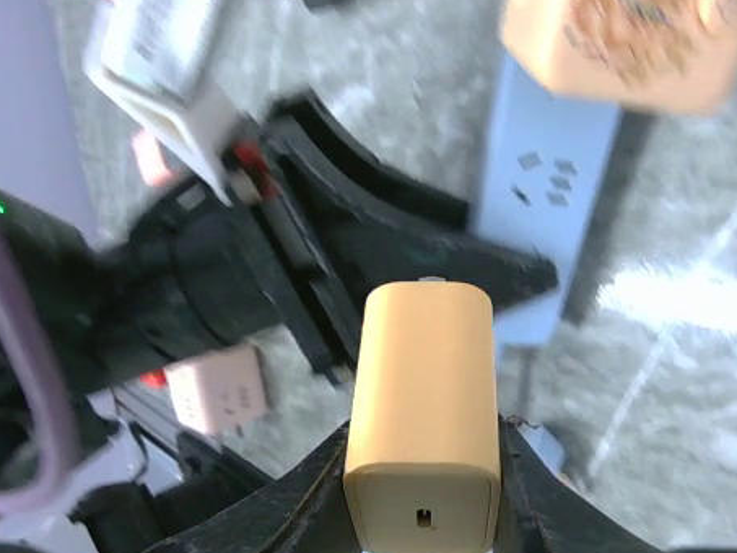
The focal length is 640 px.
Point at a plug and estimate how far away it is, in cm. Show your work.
Position in the image: (217, 389)
Edges: (172, 405), (263, 384)
Size in the image = sqrt((263 - 172)**2 + (405 - 384)**2) = 93 px
True size ~ 7.3 cm
Distance from the camera = focal length * true size / size in the image = 640 * 7.3 / 93 = 50.2 cm
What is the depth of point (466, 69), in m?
0.29
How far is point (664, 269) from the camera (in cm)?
25.4
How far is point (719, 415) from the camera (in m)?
0.26
